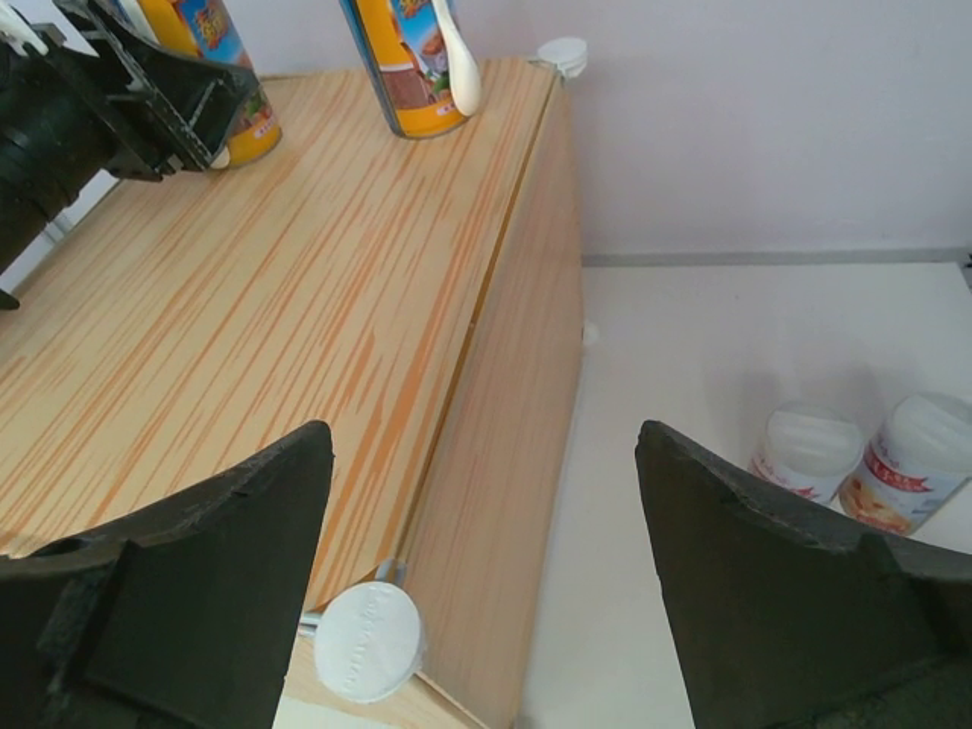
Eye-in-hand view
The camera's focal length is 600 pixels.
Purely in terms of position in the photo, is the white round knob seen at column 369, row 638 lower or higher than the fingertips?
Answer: lower
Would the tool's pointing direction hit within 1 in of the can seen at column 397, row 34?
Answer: no
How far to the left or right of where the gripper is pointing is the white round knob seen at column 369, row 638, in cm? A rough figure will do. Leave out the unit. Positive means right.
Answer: -4
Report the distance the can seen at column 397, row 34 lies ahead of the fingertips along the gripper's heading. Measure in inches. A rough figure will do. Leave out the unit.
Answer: 11
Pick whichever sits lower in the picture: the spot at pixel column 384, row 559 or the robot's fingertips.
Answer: the spot at pixel column 384, row 559
